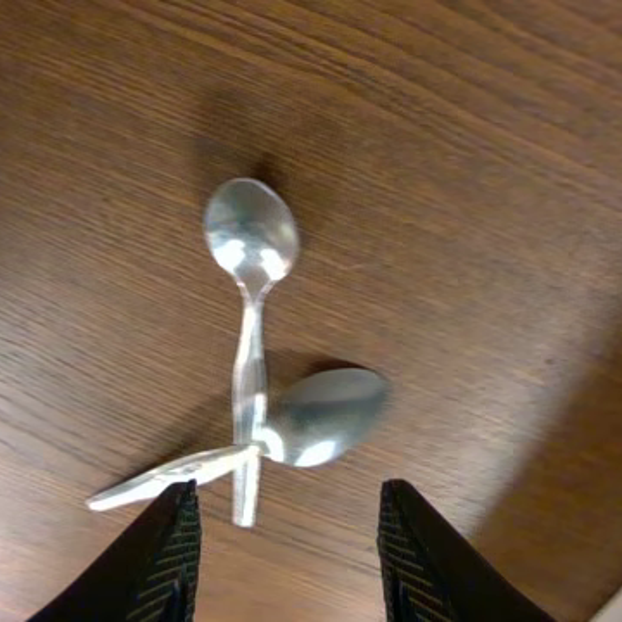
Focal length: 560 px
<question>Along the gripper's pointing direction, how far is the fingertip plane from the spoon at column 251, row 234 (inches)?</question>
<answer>3.3 in</answer>
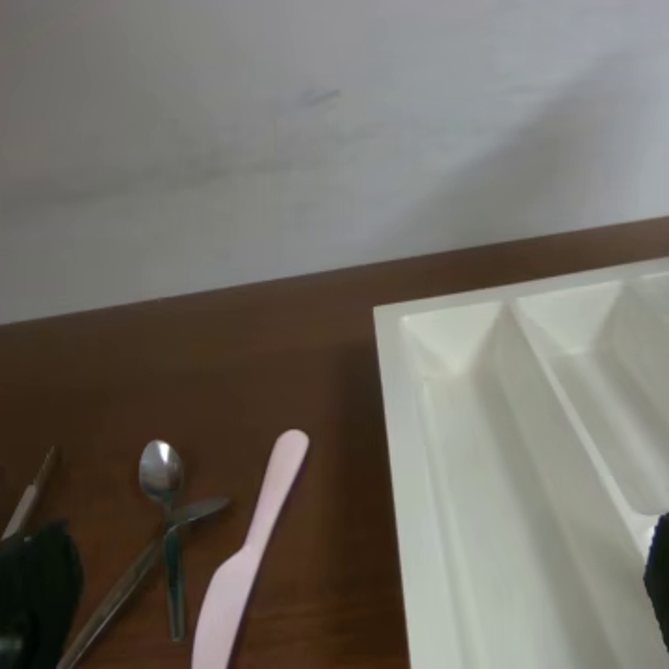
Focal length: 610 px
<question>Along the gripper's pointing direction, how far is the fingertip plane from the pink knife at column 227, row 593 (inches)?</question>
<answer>5.6 in</answer>
